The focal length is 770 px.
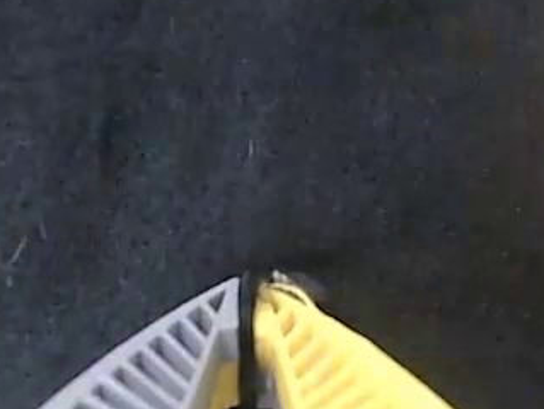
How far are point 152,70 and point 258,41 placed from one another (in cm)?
2.0

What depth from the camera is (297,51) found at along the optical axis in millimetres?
143

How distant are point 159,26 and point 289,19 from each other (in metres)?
0.024

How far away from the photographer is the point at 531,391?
5.74 inches

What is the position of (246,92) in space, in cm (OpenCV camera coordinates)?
(-0.5, -2.1, 14.4)

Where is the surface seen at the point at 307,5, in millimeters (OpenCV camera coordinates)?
(7, -37, 142)

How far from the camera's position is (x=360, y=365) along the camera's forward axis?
10.9 cm

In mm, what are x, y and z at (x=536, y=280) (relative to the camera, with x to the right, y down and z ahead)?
(49, 14, 144)

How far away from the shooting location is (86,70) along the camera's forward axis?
144mm

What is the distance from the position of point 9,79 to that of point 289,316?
0.227 ft

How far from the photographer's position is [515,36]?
0.142 metres

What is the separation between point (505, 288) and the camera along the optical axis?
14.5cm

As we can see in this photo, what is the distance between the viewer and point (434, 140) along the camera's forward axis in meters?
0.144

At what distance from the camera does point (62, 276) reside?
14.7 centimetres

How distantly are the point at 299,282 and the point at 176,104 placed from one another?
41 millimetres

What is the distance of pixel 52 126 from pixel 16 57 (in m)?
0.014

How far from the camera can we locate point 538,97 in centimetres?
14.3

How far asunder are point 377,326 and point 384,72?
0.048 metres
